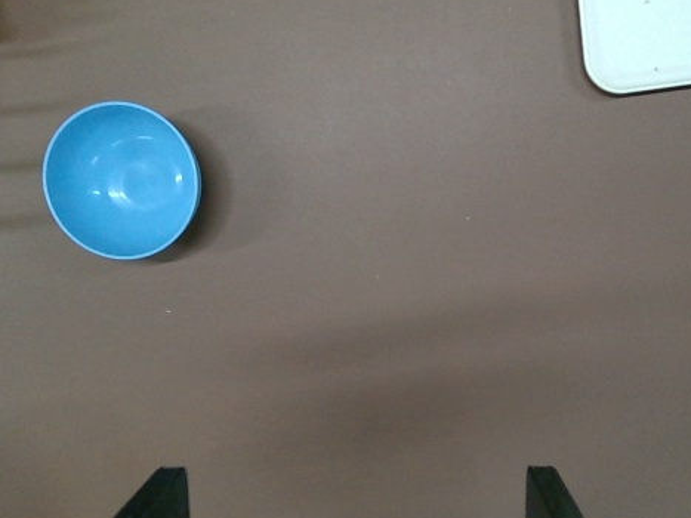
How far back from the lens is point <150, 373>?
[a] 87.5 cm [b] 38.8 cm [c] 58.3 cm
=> c
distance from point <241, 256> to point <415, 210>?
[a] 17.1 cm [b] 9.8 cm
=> a
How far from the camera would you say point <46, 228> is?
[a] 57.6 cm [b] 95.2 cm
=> a
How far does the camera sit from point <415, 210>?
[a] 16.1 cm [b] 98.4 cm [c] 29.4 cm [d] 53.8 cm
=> d
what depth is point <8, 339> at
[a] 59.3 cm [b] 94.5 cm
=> a
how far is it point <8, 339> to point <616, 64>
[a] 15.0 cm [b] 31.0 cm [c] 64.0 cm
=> c
